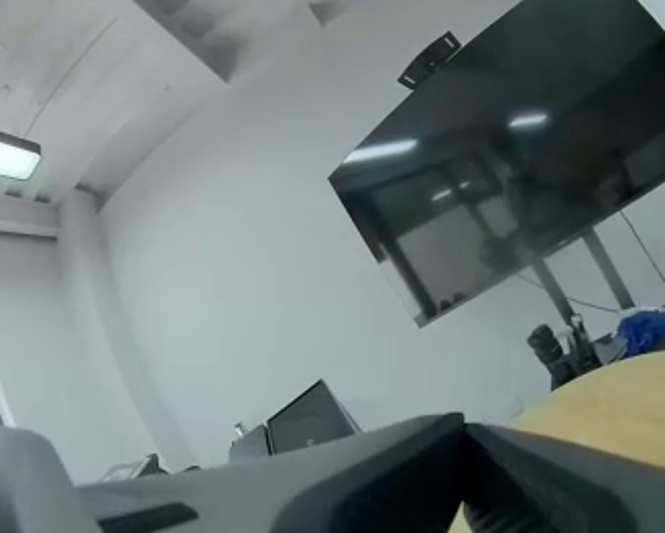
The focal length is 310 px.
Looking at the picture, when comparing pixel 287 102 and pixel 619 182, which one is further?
pixel 287 102

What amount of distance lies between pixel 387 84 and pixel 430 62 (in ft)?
1.598

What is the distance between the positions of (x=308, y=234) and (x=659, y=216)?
1.645m

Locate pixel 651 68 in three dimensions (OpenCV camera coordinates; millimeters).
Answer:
(713, -517, 388)

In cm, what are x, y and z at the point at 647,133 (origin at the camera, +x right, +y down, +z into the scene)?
(72.3, -34.7, 43.8)

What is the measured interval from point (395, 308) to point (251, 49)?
162.0cm

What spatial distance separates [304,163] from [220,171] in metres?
0.482

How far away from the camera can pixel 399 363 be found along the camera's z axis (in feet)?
4.149

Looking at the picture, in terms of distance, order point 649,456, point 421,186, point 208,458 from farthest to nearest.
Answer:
point 208,458 → point 421,186 → point 649,456

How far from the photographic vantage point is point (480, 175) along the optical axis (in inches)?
30.56

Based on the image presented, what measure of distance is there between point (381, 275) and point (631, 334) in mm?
959

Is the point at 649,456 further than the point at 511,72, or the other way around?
the point at 511,72

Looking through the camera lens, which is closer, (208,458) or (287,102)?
(287,102)

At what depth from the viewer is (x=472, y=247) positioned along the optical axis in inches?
33.03

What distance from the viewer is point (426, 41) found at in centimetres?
125.5

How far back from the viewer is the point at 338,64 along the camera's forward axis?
55.77 inches

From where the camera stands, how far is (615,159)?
513 millimetres

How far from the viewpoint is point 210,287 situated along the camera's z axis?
1.641 meters

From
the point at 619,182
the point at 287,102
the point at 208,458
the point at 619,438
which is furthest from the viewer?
the point at 208,458

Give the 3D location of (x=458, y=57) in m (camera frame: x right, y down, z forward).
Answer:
(0.318, -0.621, 0.744)

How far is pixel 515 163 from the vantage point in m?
0.700

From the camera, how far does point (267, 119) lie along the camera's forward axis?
1.544 meters

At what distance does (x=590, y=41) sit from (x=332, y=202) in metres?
1.134
